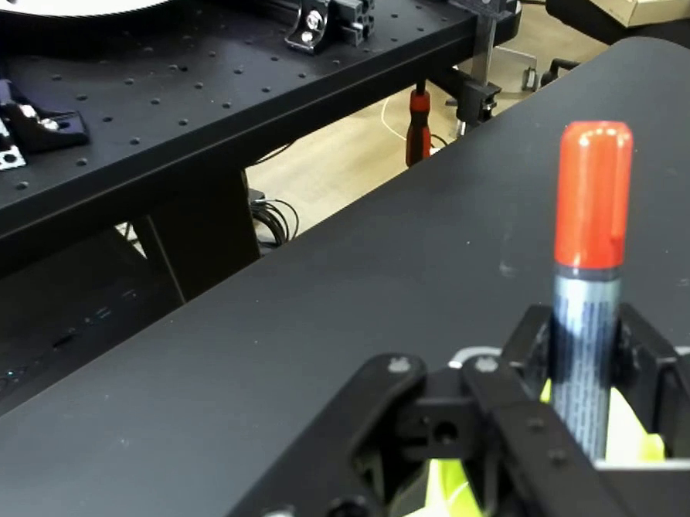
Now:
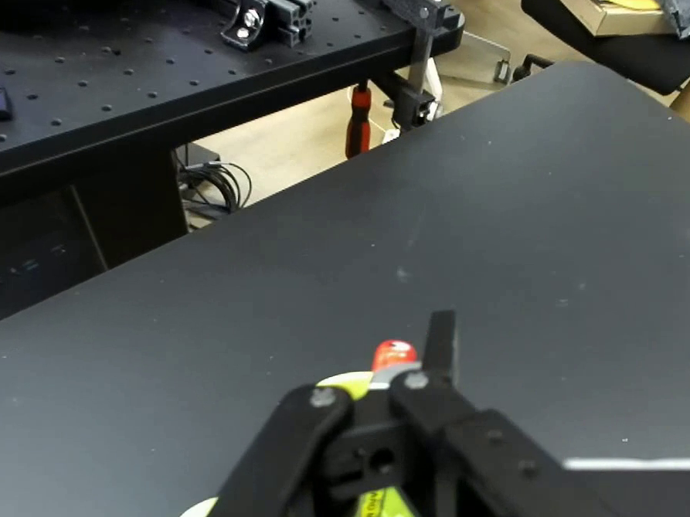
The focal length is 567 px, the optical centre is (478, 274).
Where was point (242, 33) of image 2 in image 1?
[306, 37]
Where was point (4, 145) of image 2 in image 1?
[87, 168]
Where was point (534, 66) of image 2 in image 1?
[561, 69]
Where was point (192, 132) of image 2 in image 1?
[266, 144]
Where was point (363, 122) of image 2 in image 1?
[423, 127]
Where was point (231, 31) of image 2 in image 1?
[295, 35]
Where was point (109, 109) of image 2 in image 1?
[185, 123]
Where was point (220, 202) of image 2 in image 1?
[270, 239]
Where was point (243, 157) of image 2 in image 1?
[286, 192]
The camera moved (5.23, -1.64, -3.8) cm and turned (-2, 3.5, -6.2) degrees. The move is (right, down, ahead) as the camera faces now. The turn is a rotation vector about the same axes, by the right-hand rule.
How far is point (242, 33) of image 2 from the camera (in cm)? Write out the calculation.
Match in image 1: (306, 37)
Lens distortion: small
Corrected for the turn = (306, 37) rotated by (2, -3.5, 6.2) degrees = (293, -11)
Shift in x = 293 - 242 = 51 px
Pixels from centre = 293 - 478 = -185 px
Depth = (focal length × move right - pixels from centre × move ahead) / shift = (567 × 5.23 - (-185) × (-3.8)) / 51 = (2965.41 - 703) / 51 = 2262.41 / 51 = 44.4 cm
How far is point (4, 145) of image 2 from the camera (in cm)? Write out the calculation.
Match in image 1: (87, 168)
Lens distortion: small
Corrected for the turn = (87, 168) rotated by (2, -3.5, 6.2) degrees = (46, 96)
Shift in y = 96 - 145 = -49 px
Pixels from centre = 96 - 274 = -178 px
Depth = (focal length × move down - pixels from centre × move ahead) / shift = (567 × (-1.64) - (-178) × (-3.8)) / (-49) = (-929.88 - 676.4) / (-49) = -1606.28 / (-49) = 32.8 cm
